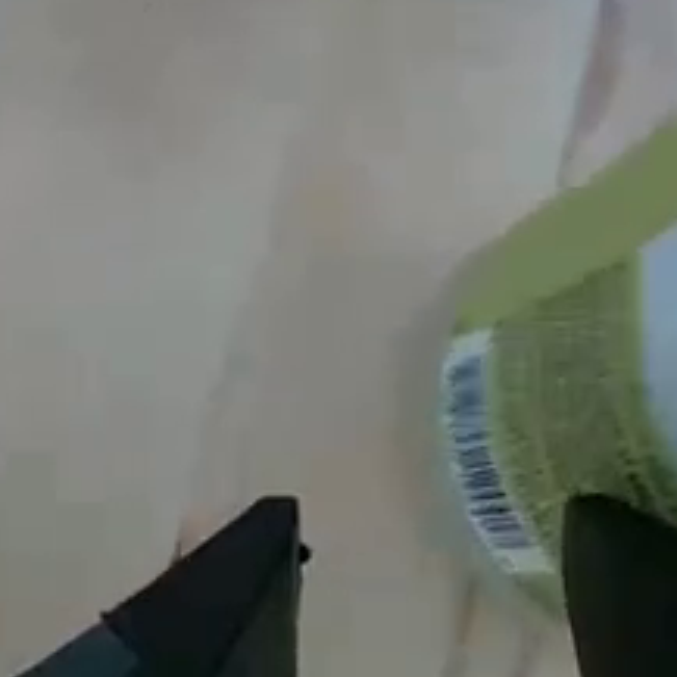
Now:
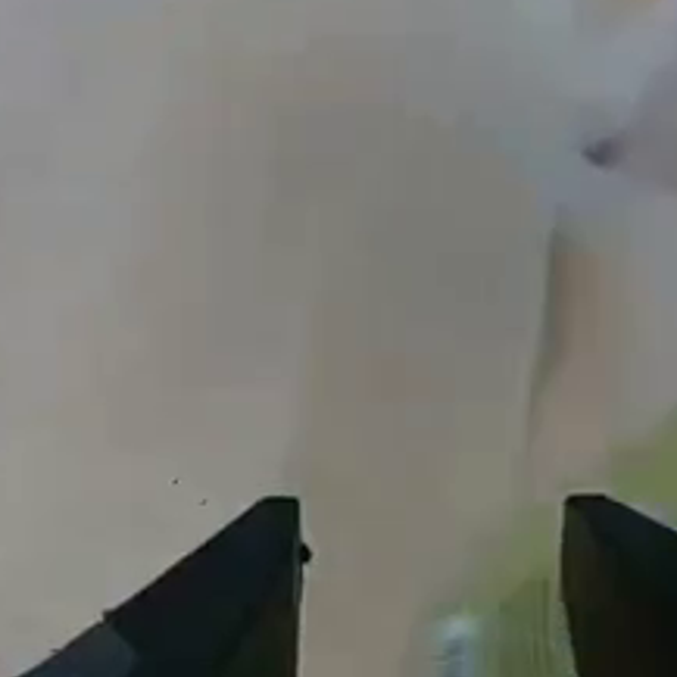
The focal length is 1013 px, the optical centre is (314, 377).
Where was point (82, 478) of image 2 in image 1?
[47, 240]
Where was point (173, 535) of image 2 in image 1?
[149, 311]
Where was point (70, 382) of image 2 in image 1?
[36, 125]
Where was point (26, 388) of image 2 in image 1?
out of view
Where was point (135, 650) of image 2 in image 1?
on the gripper
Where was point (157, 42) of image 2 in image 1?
out of view
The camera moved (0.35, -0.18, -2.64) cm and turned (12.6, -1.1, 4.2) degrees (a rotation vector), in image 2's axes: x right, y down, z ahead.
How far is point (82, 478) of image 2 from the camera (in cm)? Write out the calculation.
In image 1: (47, 240)
Lens distortion: small
With the camera's turn undone = (47, 240) rotated by (-12.6, 1.1, -4.2) degrees = (68, 483)
Disparity in x = 68 - 82 = -14 px
Pixels from centre = 68 - 314 = -246 px
Depth = (focal length * move right - pixels from centre * move ahead) / disparity = (1013 * 0.35 - (-246) * (-2.64)) / (-14) = (354.55 - 649.44) / (-14) = -294.89 / (-14) = 21.1 cm
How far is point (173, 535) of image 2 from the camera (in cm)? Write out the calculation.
In image 1: (149, 311)
Lens distortion: small
With the camera's turn undone = (149, 311) rotated by (-12.6, 1.1, -4.2) degrees = (171, 547)
Disparity in y = 547 - 535 = 12 px
Pixels from centre = 547 - 377 = 170 px
Depth = (focal length * move down - pixels from centre * move ahead) / disparity = (1013 * (-0.18) - 170 * (-2.64)) / 12 = (-182.34 - (-448.8)) / 12 = 266.46 / 12 = 22.2 cm
